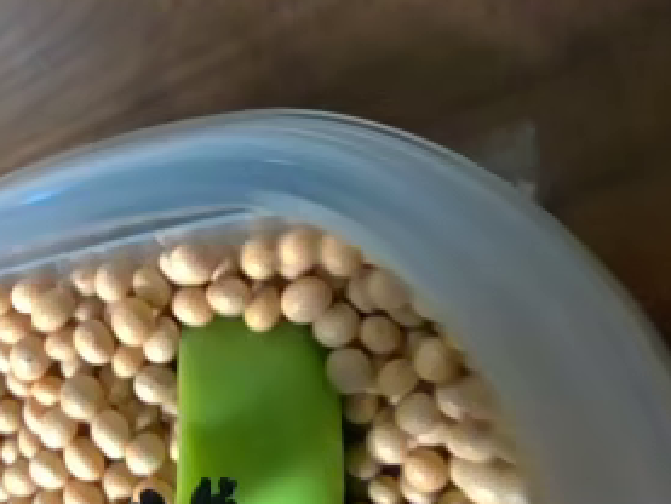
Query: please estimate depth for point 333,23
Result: 15.4 cm or so.
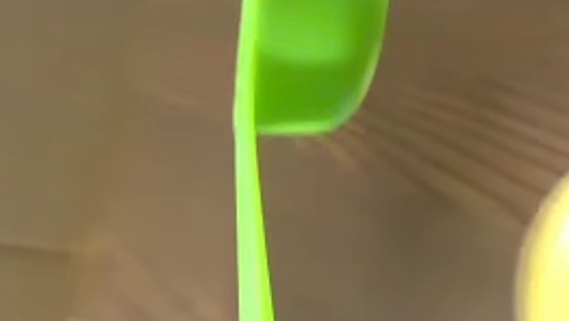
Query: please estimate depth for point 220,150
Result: 71.1 cm or so.
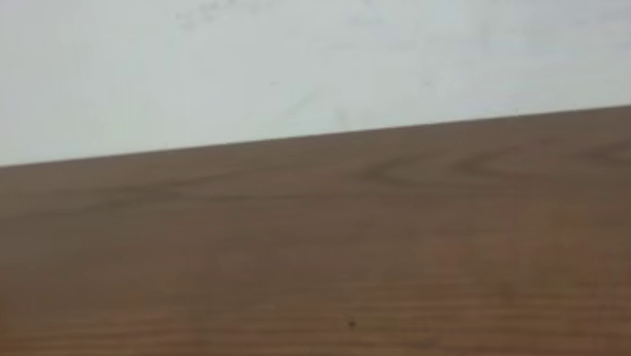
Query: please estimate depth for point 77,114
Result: 65.0 cm or so.
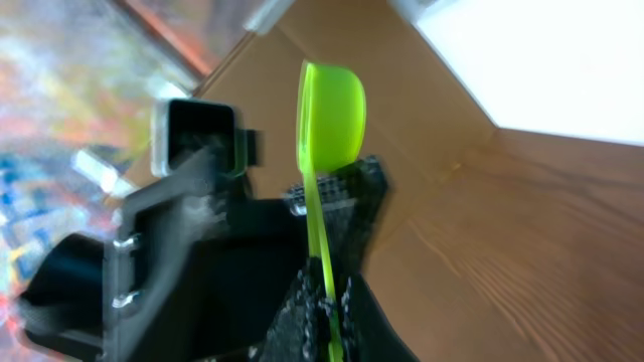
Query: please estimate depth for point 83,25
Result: 69.1 cm or so.
